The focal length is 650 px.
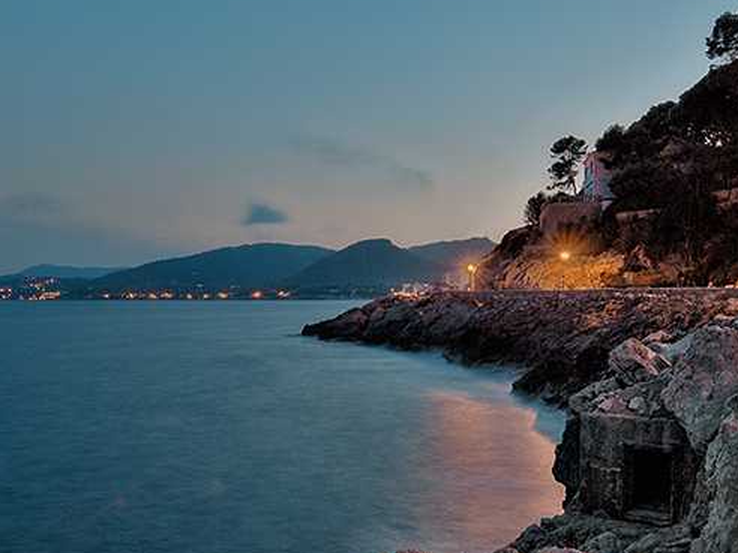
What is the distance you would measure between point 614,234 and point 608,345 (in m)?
21.8

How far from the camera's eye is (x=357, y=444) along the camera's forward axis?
18.6 meters

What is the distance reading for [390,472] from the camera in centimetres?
1543

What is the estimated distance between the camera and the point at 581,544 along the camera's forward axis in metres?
7.85

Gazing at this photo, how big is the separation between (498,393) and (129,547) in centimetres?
1916

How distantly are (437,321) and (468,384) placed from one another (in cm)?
1477

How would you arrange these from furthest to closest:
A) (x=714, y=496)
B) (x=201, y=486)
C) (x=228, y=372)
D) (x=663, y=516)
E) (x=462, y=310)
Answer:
(x=462, y=310), (x=228, y=372), (x=201, y=486), (x=663, y=516), (x=714, y=496)

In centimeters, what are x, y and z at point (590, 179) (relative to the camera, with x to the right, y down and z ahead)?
(2006, -831, 6329)

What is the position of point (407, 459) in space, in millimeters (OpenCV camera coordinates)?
(987, 4871, 16702)

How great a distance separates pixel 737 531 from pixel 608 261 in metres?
39.2

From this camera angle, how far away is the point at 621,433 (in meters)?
8.63

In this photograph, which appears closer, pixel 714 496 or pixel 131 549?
pixel 714 496

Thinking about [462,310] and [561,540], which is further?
[462,310]

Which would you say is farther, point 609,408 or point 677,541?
point 609,408

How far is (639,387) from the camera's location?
9.47 metres

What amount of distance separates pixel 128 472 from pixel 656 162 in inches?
1586

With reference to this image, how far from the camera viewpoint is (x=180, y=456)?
16914mm

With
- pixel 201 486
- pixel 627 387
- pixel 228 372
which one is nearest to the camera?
pixel 627 387

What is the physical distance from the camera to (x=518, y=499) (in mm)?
12908

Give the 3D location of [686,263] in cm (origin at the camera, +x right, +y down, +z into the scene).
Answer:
(1736, -41, 3760)

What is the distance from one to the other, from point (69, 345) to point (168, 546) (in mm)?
48754

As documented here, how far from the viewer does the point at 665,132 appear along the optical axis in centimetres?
5096

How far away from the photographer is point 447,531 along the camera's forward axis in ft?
37.4
